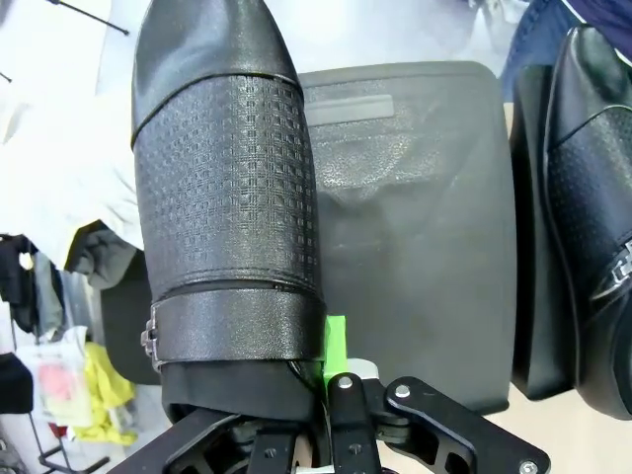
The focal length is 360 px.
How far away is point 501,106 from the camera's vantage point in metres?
0.198

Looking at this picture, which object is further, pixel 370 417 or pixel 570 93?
pixel 570 93

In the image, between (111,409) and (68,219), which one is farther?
(111,409)

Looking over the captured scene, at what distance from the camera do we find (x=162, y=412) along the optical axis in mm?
1233

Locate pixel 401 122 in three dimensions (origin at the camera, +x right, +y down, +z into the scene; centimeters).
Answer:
(4.9, -7.2, 20.2)

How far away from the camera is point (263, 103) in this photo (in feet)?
0.368

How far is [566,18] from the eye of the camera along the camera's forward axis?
401 mm

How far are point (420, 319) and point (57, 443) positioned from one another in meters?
1.832

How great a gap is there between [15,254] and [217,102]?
1596 mm

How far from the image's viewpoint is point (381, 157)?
207 millimetres

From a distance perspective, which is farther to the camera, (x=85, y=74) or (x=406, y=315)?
(x=85, y=74)

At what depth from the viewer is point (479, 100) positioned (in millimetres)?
198

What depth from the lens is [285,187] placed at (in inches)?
4.50

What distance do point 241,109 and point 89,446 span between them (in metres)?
1.840

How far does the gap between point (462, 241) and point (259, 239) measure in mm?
152

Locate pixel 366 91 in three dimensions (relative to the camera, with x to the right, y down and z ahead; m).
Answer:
(0.029, -0.090, 0.200)

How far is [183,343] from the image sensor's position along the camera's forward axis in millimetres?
101
